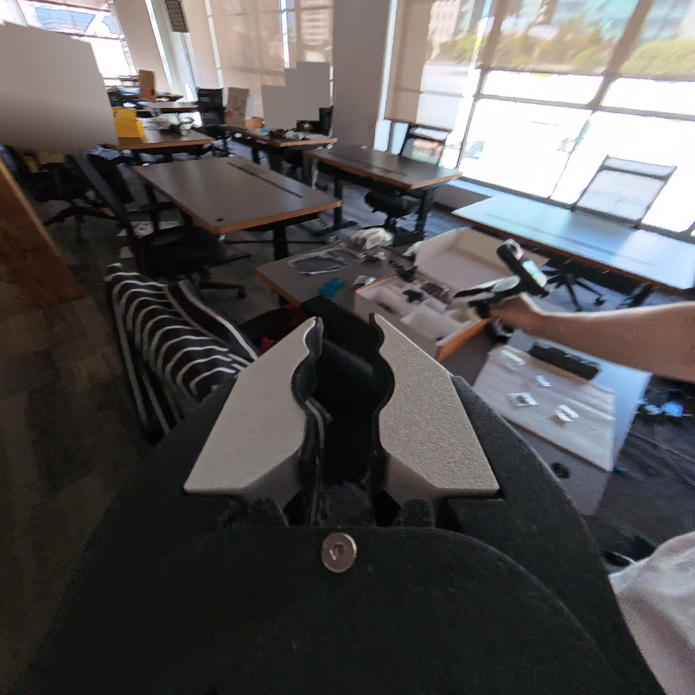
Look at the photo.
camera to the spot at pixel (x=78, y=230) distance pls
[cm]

277.1

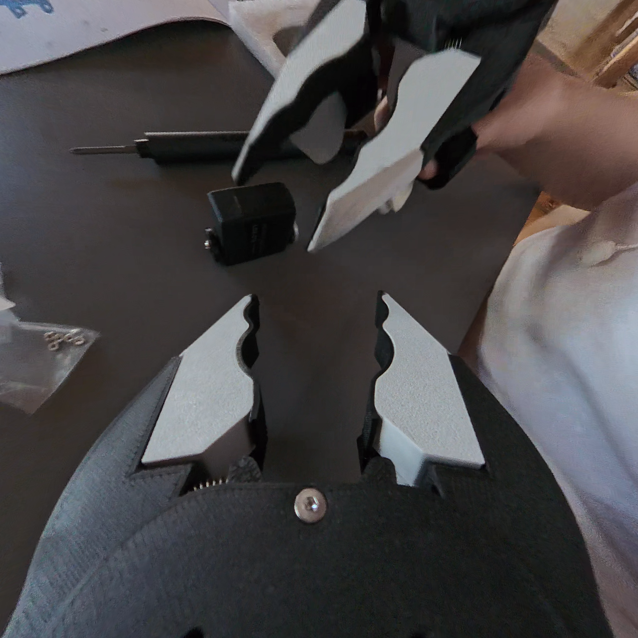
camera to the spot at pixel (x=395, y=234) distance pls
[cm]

20.6

